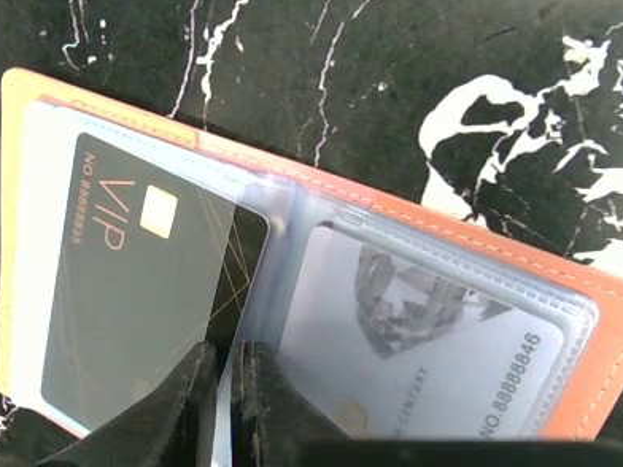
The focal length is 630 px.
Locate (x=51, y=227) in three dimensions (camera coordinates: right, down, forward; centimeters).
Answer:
(-7.1, -0.2, 16.5)

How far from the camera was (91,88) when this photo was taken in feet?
0.510

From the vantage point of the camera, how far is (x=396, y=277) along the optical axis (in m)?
0.134

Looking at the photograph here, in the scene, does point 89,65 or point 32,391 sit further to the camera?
point 32,391

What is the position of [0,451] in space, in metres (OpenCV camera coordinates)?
(-0.112, 0.078, 0.210)

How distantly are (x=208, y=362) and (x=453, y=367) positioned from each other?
0.052 metres

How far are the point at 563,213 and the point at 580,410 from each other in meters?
0.040

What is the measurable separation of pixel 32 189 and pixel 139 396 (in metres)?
0.063

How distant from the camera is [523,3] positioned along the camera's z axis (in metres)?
0.117

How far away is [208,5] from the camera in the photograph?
13.9 cm

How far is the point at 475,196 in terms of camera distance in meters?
0.128

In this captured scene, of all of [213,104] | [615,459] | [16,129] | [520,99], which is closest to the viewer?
[615,459]

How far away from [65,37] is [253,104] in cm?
5.4

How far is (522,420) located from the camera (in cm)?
13.1

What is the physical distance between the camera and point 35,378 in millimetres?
184

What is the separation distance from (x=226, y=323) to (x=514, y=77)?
8.1 centimetres

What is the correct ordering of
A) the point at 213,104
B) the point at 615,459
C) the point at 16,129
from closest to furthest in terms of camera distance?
the point at 615,459 < the point at 213,104 < the point at 16,129

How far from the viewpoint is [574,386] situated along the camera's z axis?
0.419 feet

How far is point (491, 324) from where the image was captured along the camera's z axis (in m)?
0.129

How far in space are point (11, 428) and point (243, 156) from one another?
13.6cm

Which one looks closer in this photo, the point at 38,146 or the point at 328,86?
the point at 328,86

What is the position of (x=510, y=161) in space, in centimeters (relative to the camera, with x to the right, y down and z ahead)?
(3.8, -1.4, 12.4)

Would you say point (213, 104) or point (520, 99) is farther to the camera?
point (213, 104)
